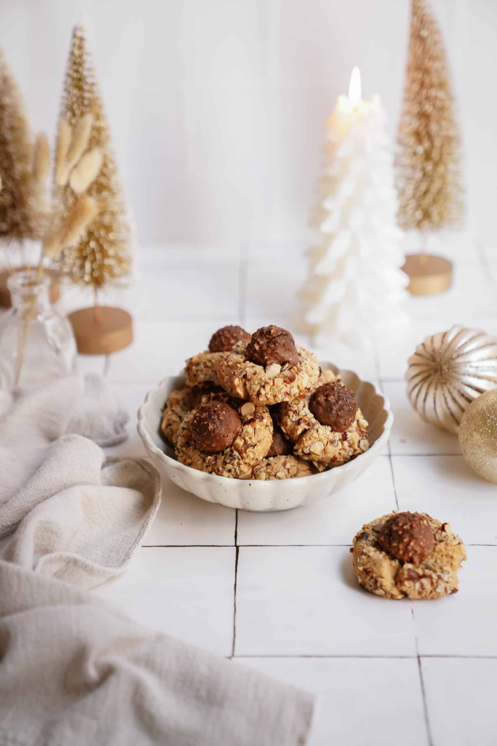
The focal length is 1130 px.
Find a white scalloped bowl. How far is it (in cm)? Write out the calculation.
Pixel: (268, 488)
Edges: (153, 461), (384, 448)
Apparent size = sqrt((384 - 153)^2 + (461 - 448)^2) = 231 px
Physical size: about 12.5 cm
Distance from the camera = focal length * physical size / apparent size = 1130 * 12.5 / 231 = 61.1 cm
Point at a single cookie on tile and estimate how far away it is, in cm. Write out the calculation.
Pixel: (408, 557)
Edges: (351, 550), (461, 561)
Apparent size = sqrt((461 - 351)^2 + (561 - 550)^2) = 111 px
Physical size: about 5.7 cm
Distance from the camera = focal length * physical size / apparent size = 1130 * 5.7 / 111 = 58.0 cm
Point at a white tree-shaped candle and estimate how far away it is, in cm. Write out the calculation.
Pixel: (355, 229)
Edges: (350, 343), (357, 68)
Apparent size = sqrt((357 - 350)^2 + (343 - 68)^2) = 275 px
Physical size: about 19.7 cm
Distance from the camera = focal length * physical size / apparent size = 1130 * 19.7 / 275 = 80.9 cm
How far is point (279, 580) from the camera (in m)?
0.600
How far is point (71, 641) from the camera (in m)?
0.530
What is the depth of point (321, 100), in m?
0.932
